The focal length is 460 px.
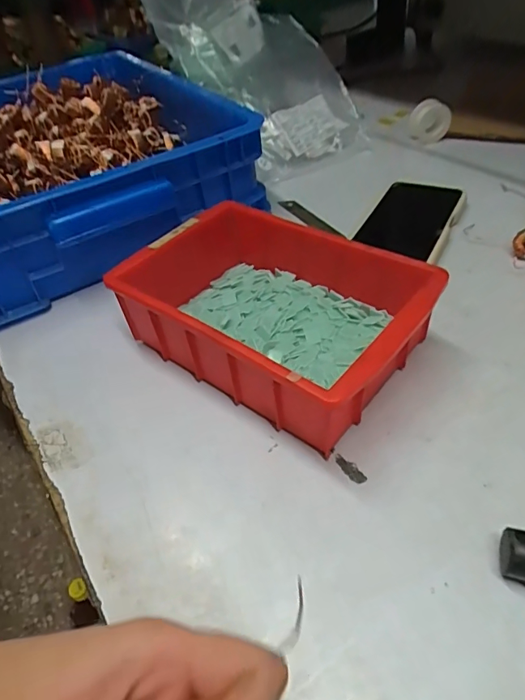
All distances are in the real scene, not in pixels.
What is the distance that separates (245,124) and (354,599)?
1.256ft

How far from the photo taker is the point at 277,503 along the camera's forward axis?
0.261 meters

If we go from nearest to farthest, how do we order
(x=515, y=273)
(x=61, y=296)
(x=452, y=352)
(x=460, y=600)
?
(x=460, y=600) → (x=452, y=352) → (x=515, y=273) → (x=61, y=296)

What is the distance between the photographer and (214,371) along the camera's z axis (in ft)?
0.998

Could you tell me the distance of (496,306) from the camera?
35.1cm

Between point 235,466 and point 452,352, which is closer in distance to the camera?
point 235,466

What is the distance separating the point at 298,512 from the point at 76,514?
129mm

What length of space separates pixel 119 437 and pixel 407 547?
0.190m

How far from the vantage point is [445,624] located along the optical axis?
0.212 m

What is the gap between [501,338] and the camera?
0.330 m

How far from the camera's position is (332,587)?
227 millimetres

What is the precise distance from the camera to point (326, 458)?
0.279 metres

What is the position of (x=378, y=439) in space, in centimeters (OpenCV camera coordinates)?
(7.1, 5.5, 28.3)

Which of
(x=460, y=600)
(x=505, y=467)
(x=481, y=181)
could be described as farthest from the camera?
(x=481, y=181)

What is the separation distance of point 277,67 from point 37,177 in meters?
0.307

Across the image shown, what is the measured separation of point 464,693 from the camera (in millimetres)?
193

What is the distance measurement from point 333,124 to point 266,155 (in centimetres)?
9.0

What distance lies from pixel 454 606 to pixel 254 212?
0.956ft

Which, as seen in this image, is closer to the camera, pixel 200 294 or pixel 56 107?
pixel 200 294

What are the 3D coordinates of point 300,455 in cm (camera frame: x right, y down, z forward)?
(2.3, 6.4, 28.2)

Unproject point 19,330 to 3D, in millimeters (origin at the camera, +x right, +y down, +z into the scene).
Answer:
(-208, -16, 399)

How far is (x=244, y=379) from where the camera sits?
28.2 cm

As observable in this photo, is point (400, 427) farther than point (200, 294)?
No
